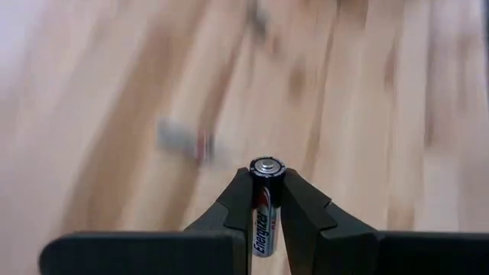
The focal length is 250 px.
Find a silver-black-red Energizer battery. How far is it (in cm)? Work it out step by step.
Location: (267, 167)
Edge pixels: (267, 156), (267, 256)
Span in the image = 256 - 156 = 100 px
Physical span ≈ 4.2 cm
Distance = focal length * physical span / span in the image = 250 * 4.2 / 100 = 10.5 cm
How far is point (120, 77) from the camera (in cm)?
21.8
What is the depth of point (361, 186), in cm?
24.0
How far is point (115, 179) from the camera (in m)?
0.194
